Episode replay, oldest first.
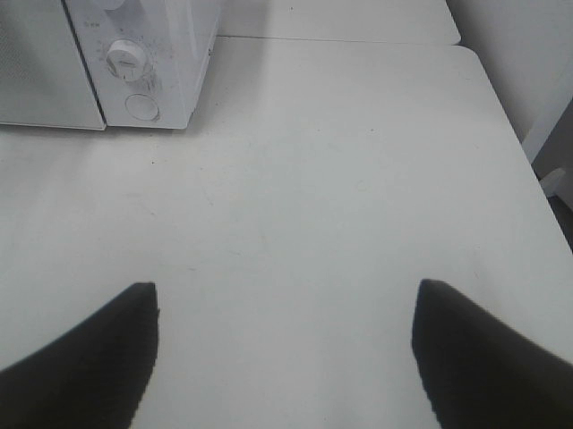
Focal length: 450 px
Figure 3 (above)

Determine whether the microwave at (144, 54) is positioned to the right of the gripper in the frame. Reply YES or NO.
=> NO
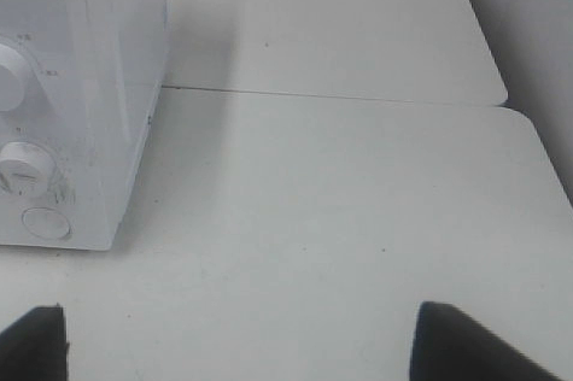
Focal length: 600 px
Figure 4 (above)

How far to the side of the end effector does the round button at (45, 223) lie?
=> 0.140m to the left
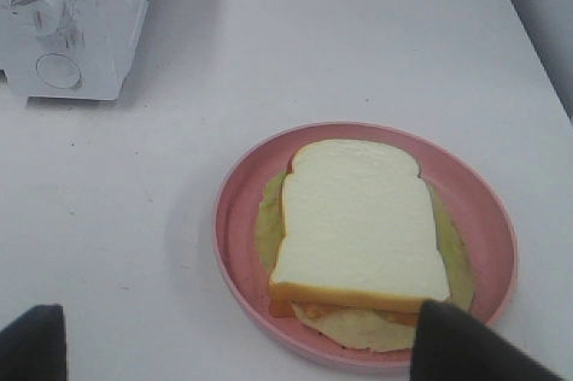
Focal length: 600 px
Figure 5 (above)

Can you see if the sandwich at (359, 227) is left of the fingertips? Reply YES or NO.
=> NO
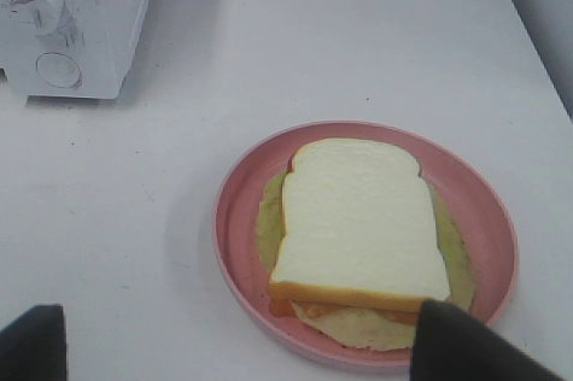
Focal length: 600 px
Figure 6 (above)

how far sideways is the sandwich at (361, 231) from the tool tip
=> 0.084m to the right
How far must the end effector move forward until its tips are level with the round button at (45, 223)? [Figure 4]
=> 0.319m
